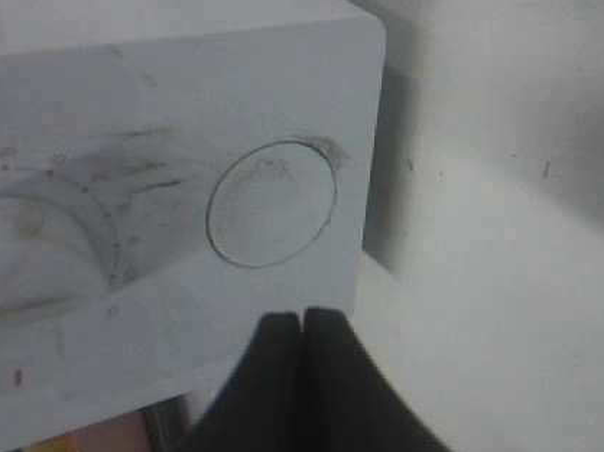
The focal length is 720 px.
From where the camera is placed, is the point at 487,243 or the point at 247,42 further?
the point at 487,243

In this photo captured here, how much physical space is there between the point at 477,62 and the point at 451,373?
0.088 m

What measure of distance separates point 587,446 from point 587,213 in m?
0.055

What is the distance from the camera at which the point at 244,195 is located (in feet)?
0.559

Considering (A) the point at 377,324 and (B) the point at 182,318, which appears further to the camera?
(A) the point at 377,324

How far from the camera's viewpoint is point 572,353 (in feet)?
0.534

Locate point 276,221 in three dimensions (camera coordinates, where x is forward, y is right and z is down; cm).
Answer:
(17.9, -0.6, -0.1)

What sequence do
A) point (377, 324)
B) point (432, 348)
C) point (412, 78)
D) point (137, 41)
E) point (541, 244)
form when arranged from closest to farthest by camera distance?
point (137, 41) → point (541, 244) → point (412, 78) → point (432, 348) → point (377, 324)

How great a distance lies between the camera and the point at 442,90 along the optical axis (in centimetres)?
18.1

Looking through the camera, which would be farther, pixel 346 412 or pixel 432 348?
pixel 432 348

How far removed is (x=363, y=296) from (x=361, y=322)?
0.42 inches

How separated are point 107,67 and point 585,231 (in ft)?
0.336

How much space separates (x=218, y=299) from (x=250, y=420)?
100 mm

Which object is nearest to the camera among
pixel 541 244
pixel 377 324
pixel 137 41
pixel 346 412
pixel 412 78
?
pixel 346 412

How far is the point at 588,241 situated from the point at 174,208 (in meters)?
0.089

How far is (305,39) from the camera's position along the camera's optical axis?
157mm

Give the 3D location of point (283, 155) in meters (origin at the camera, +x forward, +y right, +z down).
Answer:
(0.170, -0.004, -0.017)

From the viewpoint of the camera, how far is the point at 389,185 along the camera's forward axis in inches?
8.38

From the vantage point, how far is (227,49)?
0.149m

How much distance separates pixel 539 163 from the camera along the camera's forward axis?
158 mm

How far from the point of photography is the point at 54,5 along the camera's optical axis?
15.1cm

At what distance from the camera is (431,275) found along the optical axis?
8.03 inches

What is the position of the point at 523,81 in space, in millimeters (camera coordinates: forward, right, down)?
(156, 48, -31)
